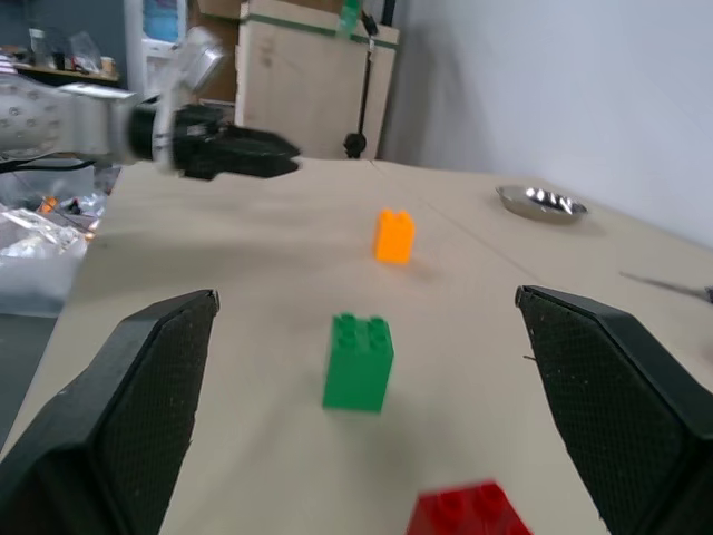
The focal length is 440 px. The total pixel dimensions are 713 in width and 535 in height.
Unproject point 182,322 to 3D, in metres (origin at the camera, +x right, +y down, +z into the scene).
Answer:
(-0.032, 0.011, 0.082)

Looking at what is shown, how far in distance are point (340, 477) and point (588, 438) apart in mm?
147

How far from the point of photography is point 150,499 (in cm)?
6.6

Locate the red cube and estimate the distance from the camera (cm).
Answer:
[468,514], 14.5 cm

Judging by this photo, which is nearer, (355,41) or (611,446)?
(611,446)

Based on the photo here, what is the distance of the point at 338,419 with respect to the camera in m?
0.232

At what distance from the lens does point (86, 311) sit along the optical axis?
285 millimetres

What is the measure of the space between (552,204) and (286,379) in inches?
24.92

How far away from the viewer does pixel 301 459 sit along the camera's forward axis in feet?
0.670

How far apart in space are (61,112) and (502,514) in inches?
15.27

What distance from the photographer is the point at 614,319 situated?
2.97 inches

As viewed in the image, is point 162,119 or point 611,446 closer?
point 611,446

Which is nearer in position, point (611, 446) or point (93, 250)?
point (611, 446)

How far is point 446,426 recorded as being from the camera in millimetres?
237

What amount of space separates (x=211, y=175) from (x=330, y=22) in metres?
0.914

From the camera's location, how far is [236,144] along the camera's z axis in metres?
0.363

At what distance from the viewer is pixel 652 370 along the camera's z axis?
0.212 feet

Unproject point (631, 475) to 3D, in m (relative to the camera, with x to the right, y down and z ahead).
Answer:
(0.042, 0.032, 0.065)
